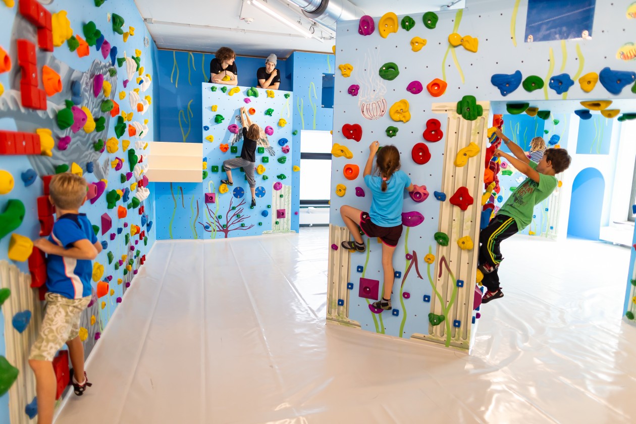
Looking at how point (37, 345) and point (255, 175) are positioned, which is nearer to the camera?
point (37, 345)

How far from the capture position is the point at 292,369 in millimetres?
2623

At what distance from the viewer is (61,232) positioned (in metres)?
1.83

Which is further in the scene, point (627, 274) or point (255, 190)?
point (255, 190)

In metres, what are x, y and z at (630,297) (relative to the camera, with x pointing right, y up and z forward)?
(2.55, -0.69, 3.48)

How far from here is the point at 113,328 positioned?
10.3ft

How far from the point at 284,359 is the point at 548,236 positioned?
5646 mm

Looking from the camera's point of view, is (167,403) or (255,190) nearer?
(167,403)

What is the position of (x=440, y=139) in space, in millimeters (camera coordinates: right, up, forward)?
(827, 491, 2867)

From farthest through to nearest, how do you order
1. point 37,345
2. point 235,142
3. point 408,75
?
1. point 235,142
2. point 408,75
3. point 37,345

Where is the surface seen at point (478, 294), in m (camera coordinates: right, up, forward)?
(1.13, -0.58, 3.00)

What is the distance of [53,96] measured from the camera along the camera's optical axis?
204 cm

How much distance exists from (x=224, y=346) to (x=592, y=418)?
86.5 inches

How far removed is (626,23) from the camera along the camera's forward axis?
2.36m

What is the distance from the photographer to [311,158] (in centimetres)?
744

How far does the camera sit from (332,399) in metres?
2.33

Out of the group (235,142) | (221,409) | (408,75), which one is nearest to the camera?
(221,409)

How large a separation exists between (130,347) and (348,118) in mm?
2185

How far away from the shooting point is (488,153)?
2986 mm

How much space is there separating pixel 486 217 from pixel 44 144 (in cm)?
266

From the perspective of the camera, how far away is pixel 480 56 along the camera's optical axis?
8.88 feet

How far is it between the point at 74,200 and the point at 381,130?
199cm

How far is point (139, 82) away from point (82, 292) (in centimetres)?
311
